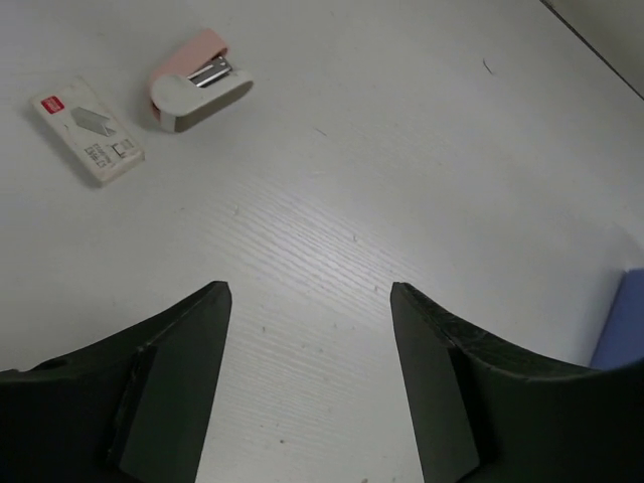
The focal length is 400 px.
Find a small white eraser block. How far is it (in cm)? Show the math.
Location: (72, 110)
Edge pixels: (68, 145), (109, 111)
Span in the image = √((109 - 68)² + (145 - 111)²) = 53 px
True span ≈ 2.9 cm
Depth = focal length × true span / span in the image = 400 × 2.9 / 53 = 21.9 cm
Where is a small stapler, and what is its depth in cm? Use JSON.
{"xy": [197, 83], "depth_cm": 23.4}
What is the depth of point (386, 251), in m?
0.303
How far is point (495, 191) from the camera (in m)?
0.355
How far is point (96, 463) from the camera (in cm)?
6.8
